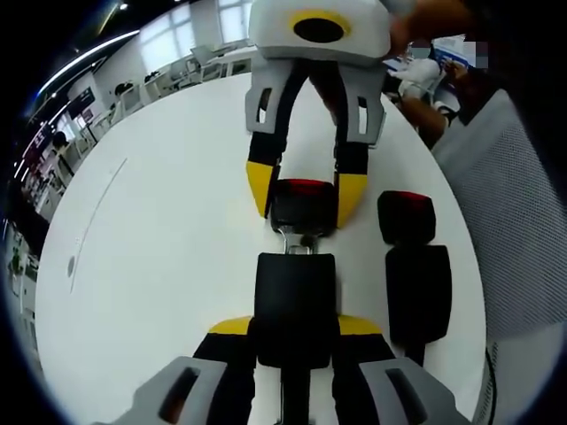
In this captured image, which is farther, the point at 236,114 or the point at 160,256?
the point at 236,114

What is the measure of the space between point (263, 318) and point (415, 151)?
28.4cm

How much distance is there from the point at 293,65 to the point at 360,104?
0.183 ft

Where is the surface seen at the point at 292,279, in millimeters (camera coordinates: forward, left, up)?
(110, -1, -33)

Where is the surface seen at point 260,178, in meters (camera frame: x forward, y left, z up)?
(0.146, 0.025, 0.037)

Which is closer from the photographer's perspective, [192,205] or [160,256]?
[160,256]

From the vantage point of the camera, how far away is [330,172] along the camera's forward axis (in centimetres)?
19.7

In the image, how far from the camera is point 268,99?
122 mm

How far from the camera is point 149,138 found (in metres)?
0.274

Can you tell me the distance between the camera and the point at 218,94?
345 mm

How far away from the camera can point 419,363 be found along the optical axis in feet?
0.283

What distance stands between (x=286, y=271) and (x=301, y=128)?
0.683 feet

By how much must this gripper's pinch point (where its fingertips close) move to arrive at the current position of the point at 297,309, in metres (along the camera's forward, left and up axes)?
(-0.014, 0.000, 0.010)

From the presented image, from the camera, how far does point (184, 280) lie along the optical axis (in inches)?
5.64

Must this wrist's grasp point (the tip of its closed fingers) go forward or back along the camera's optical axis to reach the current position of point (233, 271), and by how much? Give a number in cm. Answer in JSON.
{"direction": "forward", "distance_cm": 3.2}

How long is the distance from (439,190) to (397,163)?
69mm

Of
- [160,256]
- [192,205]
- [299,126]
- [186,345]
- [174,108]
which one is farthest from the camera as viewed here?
[174,108]

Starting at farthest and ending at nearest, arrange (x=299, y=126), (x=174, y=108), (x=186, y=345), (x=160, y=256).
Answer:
(x=174, y=108)
(x=299, y=126)
(x=160, y=256)
(x=186, y=345)

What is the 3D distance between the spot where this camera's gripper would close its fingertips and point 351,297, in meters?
0.047

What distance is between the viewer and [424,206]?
136 millimetres

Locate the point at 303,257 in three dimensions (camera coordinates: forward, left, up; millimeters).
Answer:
(117, -8, -20)

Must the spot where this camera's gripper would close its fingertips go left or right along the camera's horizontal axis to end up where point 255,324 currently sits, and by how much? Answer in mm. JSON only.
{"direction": "left", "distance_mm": 24}

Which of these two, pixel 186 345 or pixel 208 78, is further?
pixel 208 78

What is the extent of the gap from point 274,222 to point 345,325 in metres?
0.094

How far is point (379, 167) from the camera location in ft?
0.660

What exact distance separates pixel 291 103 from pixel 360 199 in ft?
0.366

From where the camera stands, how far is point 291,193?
0.152 m
